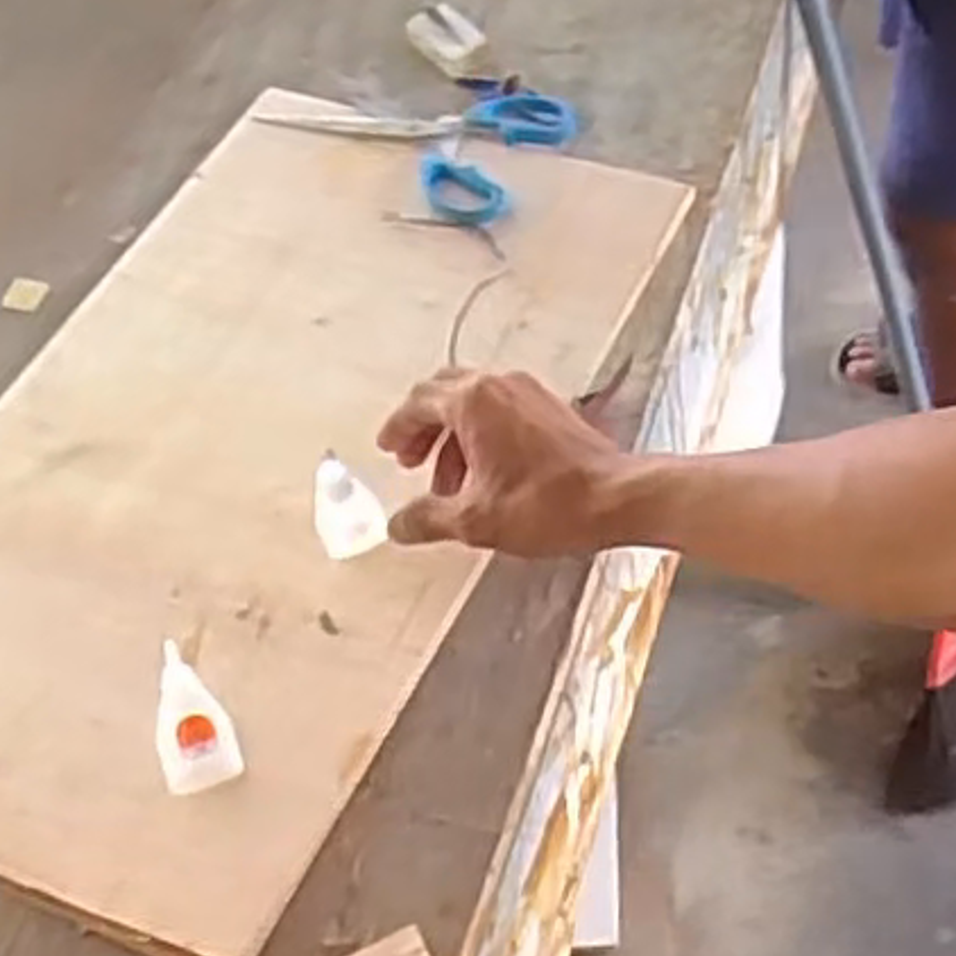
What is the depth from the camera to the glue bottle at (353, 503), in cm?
70.3
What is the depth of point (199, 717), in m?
0.679
